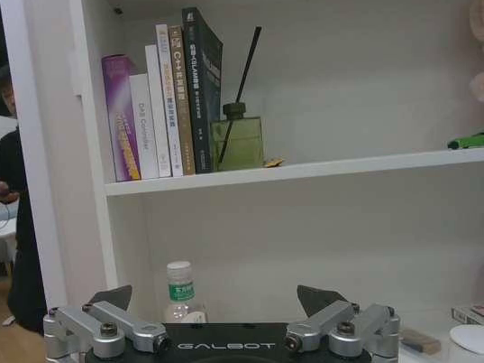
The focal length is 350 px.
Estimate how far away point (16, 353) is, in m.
2.343
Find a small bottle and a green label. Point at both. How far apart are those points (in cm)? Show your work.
Small bottle: at (182, 310), depth ≈ 57.2 cm
Green label: at (180, 292), depth ≈ 57.2 cm
Difference in the image plane ≈ 2.9 cm
Depth difference = 57.2 − 57.2 = 0.0 cm
Straight-line distance = √(difference in the image plane² + depth difference²) = √(2.9² + 0.0²) = 2.9 cm
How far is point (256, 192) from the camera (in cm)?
76.3
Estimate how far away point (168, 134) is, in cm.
57.6
